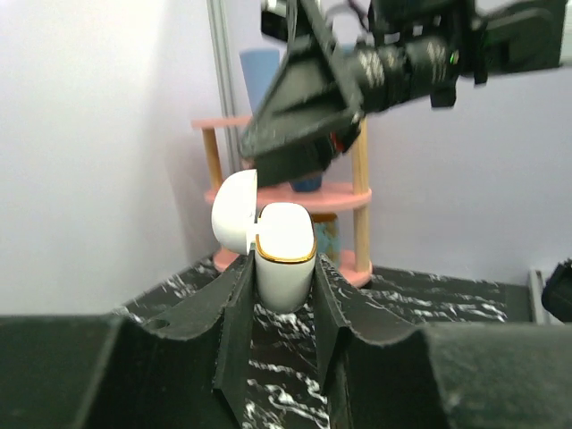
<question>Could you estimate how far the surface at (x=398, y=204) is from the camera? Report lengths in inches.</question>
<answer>~31.6 inches</answer>
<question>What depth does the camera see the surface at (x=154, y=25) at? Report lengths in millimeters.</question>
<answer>~749 millimeters</answer>
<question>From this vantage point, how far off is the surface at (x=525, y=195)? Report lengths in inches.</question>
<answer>~27.0 inches</answer>
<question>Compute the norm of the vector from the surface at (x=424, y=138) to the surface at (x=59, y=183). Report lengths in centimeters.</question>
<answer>~71.6 centimeters</answer>
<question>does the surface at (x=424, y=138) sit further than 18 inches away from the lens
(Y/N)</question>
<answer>Y</answer>
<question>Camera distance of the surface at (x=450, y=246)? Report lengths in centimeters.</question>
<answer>~77.8 centimeters</answer>
